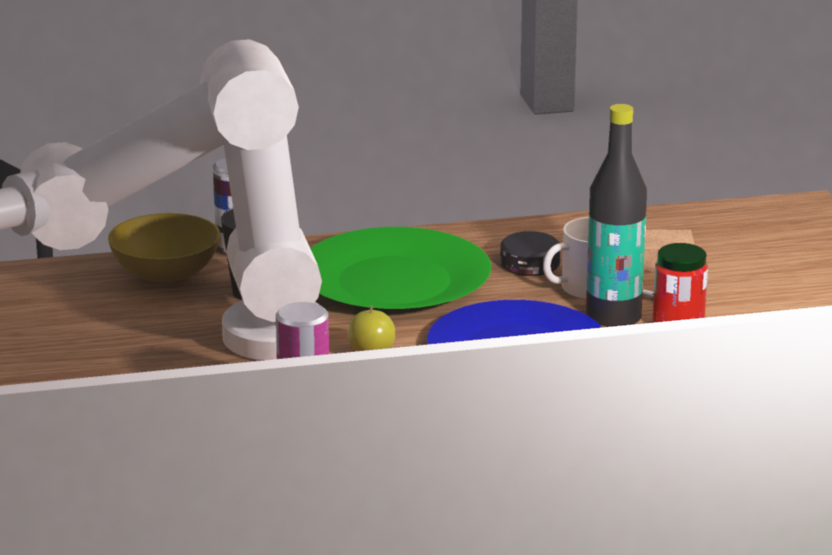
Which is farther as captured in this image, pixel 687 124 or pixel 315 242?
pixel 687 124

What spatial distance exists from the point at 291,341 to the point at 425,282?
16.21 inches

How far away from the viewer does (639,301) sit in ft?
10.76

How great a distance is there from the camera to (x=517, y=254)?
11.188 feet

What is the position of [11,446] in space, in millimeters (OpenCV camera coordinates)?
(-433, 181, 2611)

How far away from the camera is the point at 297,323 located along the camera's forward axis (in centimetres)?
301.6

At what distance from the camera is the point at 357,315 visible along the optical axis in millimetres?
3189

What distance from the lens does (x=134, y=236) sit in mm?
3464

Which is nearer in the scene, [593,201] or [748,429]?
[748,429]

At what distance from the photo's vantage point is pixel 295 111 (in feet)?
10.01

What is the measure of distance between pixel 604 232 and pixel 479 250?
0.27 metres

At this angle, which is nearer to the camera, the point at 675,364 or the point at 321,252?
the point at 675,364

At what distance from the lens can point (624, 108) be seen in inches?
125.19

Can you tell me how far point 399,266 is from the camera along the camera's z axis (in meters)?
3.44

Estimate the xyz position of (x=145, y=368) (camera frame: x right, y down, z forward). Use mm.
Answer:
(-352, 118, 3170)

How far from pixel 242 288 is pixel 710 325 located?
689mm

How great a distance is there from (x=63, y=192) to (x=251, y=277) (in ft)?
0.89
